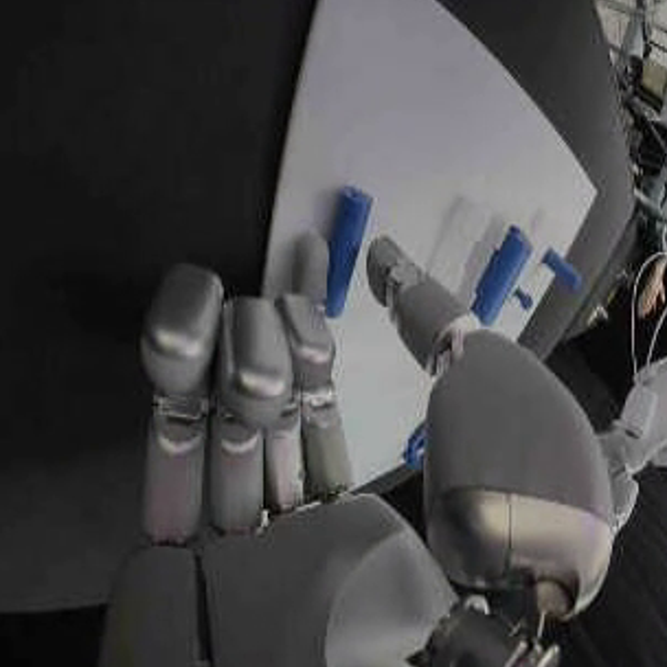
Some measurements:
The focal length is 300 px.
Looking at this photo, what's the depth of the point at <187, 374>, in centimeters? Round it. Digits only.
7
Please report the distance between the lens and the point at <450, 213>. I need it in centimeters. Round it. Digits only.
17
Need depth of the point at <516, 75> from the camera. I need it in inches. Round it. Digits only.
5
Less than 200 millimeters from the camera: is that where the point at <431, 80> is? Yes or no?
Yes
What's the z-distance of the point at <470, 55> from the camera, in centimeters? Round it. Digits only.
11
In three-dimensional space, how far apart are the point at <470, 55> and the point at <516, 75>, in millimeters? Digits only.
45
